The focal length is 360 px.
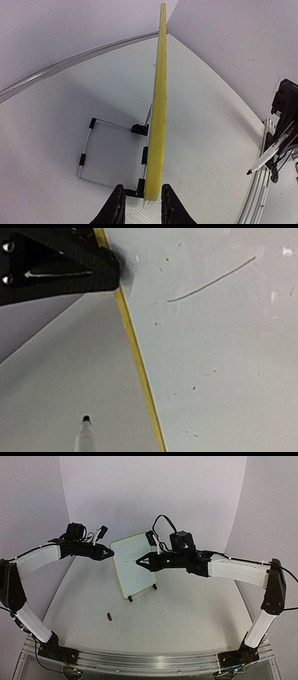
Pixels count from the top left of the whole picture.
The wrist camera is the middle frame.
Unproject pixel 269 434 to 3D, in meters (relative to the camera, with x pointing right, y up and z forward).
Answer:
(0.083, -0.063, 0.231)

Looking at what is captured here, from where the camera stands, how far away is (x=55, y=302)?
0.667 meters

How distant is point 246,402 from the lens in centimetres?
22.3

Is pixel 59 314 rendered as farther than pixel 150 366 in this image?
Yes

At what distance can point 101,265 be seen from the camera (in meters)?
0.193

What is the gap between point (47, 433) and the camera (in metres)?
0.472

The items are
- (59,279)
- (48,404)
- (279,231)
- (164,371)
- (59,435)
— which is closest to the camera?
(279,231)

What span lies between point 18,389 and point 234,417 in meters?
0.419

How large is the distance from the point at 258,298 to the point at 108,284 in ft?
0.272

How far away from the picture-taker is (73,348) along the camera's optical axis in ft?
1.867

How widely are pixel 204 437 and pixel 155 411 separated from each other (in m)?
0.041

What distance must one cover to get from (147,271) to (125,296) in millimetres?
22

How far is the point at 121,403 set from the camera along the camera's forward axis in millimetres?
466

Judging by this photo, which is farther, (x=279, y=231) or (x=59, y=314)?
(x=59, y=314)

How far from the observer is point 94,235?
0.201m

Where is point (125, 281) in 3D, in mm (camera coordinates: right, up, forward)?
(-13, 33, 203)

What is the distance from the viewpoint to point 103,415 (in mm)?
463

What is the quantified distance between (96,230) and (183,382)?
0.356 ft

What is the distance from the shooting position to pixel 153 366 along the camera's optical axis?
22.8cm

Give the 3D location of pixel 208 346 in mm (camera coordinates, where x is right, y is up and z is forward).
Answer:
(35, -4, 209)

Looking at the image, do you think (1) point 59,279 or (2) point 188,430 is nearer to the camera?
(1) point 59,279

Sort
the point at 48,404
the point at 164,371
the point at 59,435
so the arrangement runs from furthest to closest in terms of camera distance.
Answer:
the point at 48,404
the point at 59,435
the point at 164,371

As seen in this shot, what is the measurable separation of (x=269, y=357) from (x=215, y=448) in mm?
89
